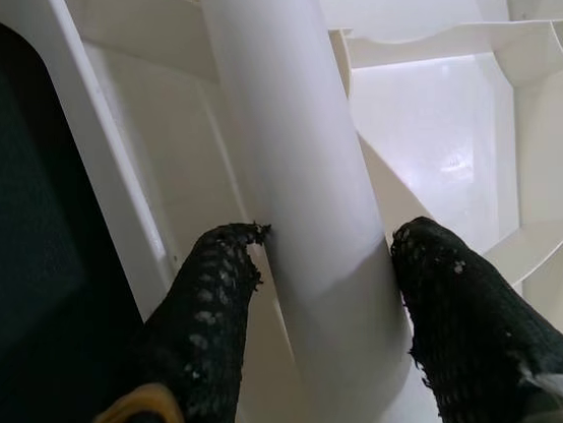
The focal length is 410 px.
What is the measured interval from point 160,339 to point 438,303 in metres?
0.05

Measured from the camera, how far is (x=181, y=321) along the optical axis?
0.06m

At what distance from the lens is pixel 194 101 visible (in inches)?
6.84

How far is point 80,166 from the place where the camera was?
0.13 metres

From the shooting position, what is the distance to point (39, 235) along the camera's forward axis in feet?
0.39

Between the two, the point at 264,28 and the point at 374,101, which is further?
the point at 374,101

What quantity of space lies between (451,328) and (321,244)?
0.108ft

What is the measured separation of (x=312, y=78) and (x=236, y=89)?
0.061ft

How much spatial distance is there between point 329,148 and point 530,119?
29.5cm

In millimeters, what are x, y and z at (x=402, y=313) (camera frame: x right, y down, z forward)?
(28, 23, 93)

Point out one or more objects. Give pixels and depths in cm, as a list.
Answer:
- leg (298,155): 9.5 cm

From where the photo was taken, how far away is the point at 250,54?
0.320ft

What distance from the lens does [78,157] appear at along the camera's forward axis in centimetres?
13.1

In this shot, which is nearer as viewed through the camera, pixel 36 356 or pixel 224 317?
pixel 224 317

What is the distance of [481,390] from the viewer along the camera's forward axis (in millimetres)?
62

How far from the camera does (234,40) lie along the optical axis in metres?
0.10

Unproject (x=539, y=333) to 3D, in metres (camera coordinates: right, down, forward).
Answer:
(0.037, 0.018, 0.059)

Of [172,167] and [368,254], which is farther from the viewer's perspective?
[172,167]
